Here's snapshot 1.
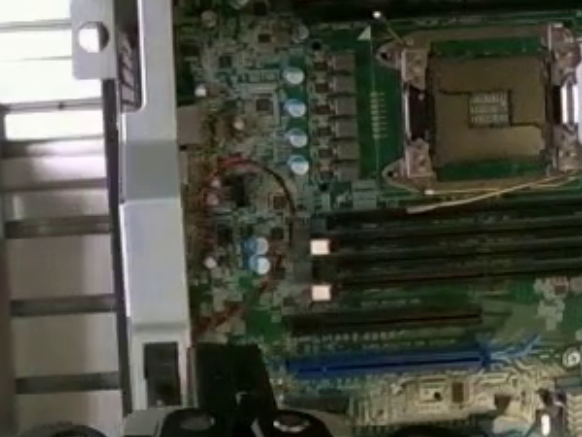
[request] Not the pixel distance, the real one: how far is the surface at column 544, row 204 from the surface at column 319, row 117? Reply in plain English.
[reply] It comes to 4.5 inches.
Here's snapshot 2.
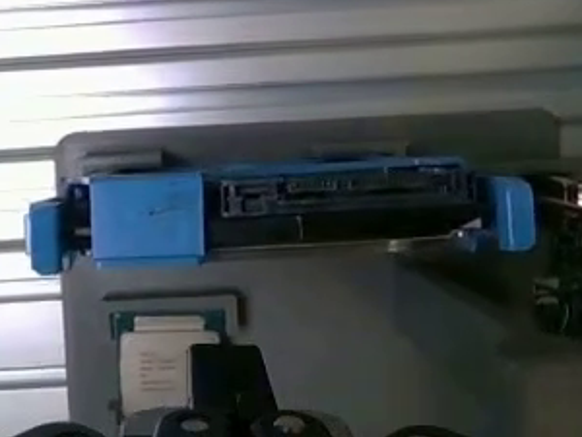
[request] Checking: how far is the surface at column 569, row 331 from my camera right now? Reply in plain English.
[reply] 12.3 inches or so.
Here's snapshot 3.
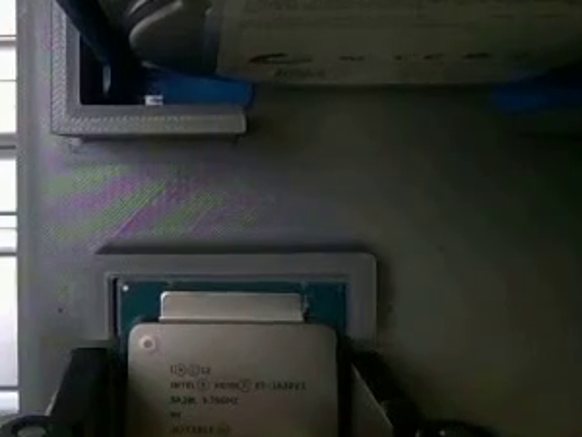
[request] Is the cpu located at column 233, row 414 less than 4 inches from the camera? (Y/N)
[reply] N
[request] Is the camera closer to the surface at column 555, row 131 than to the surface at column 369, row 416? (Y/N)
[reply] N
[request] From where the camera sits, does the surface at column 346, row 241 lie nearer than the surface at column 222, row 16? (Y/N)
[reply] N
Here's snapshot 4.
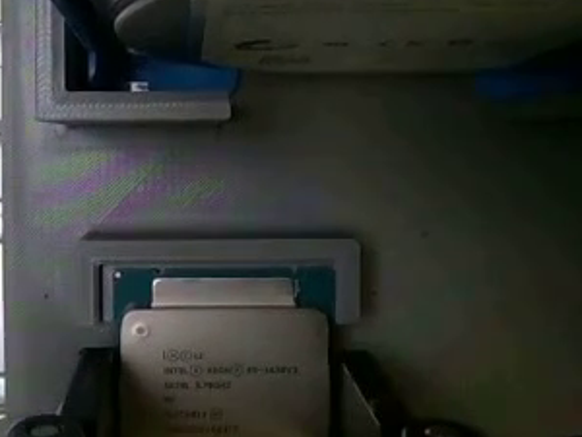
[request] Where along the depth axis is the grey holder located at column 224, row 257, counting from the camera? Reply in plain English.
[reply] It's roughly 6.2 inches from the lens.
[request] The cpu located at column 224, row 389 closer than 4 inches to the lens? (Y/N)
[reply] N
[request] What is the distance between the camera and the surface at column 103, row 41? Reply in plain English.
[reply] 4.7 inches from the camera.
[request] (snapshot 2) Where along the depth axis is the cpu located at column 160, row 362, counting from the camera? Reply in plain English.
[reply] Its depth is about 12.5 inches.
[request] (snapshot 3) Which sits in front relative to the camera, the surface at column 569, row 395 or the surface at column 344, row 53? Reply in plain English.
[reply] The surface at column 344, row 53 is nearer.
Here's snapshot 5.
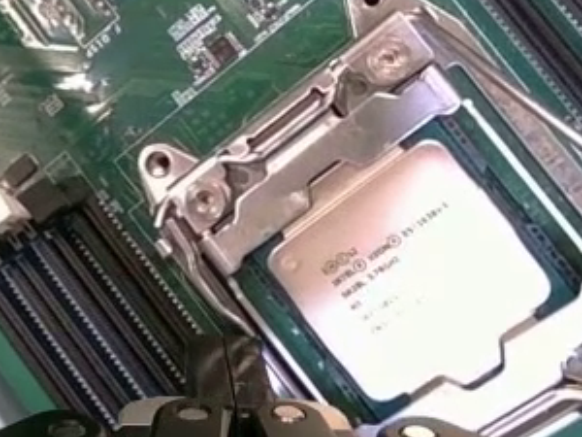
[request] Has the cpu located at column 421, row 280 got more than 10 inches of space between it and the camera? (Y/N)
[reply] N
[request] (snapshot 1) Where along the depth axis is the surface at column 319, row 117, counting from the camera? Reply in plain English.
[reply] About 14.3 inches.
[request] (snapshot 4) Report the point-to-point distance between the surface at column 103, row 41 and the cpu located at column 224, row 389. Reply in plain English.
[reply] They're about 2.7 inches apart.
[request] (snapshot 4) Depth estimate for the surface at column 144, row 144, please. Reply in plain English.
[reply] 6.3 inches from the camera.
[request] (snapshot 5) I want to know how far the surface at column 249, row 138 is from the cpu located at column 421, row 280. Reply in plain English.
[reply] Somewhere around 1.7 inches.
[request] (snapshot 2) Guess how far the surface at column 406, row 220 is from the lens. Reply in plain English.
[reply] Depth: 7.3 inches.
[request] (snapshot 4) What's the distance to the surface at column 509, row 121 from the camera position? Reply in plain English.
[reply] Approximately 6.8 inches.
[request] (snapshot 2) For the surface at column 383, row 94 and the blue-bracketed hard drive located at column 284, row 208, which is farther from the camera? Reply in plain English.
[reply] Farther: the surface at column 383, row 94
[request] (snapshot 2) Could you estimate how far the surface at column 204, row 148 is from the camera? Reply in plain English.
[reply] 13.0 inches from the camera.
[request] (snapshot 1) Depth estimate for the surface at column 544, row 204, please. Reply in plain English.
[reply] Looks like 15.1 inches.
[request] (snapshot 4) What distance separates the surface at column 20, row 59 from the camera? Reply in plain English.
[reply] Roughly 6.2 inches from the viewpoint.
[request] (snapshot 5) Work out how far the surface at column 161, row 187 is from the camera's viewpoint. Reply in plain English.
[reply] Estimated at 6.4 inches.
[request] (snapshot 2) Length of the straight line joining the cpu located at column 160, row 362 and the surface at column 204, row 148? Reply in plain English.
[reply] Roughly 3.6 inches in a straight line.
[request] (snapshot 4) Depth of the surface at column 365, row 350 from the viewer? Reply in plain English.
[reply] Maybe 6.8 inches.
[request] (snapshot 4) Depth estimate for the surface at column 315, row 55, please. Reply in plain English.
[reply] Approximately 5.0 inches.
